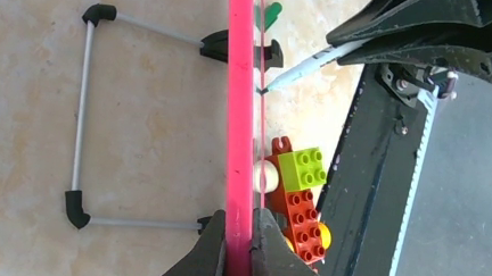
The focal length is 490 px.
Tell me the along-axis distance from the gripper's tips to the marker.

18.6 cm

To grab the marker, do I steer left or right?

right

